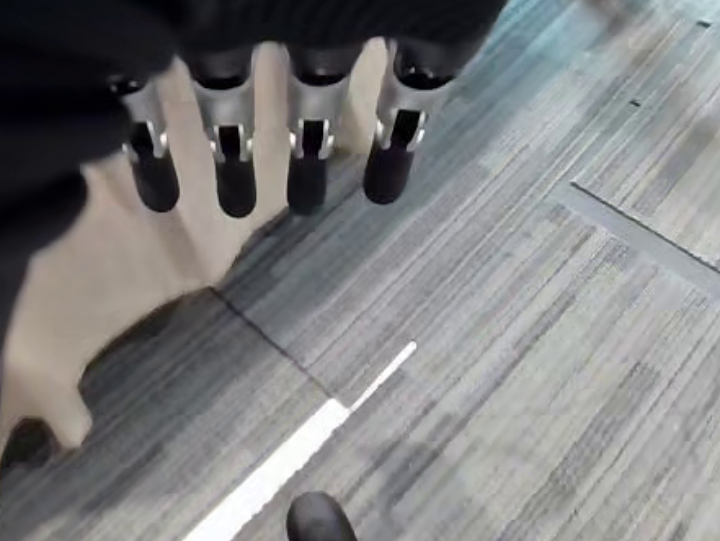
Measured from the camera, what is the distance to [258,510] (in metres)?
0.513

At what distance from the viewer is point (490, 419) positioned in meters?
0.572

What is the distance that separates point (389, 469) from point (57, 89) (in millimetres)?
539

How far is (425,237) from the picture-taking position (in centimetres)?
69.7

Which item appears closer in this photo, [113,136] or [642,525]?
[113,136]

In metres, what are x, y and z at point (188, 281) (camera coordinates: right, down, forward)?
(-0.179, 0.012, 0.519)

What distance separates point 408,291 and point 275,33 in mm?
583

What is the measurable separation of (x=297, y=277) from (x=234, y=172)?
475 millimetres

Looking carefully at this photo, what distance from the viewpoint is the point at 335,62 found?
14.1 centimetres

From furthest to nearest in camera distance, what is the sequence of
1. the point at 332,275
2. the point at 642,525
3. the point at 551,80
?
1. the point at 551,80
2. the point at 332,275
3. the point at 642,525

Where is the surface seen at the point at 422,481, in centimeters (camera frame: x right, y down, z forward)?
(6.5, 22.3, 53.4)

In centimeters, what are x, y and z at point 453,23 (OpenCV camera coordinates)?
(1.4, -3.8, 8.6)

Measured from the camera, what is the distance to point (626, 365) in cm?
61.4

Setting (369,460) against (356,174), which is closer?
(369,460)

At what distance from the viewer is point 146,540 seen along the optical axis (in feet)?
1.622

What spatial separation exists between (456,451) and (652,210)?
431 millimetres

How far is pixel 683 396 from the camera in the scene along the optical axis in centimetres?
59.8

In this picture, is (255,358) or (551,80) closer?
(255,358)

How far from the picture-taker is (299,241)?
68.9 centimetres

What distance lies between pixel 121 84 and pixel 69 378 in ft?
1.535

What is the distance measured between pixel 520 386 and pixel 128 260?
44.1 centimetres

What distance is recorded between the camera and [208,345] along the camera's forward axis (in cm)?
60.5

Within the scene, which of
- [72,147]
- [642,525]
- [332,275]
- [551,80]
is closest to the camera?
[72,147]
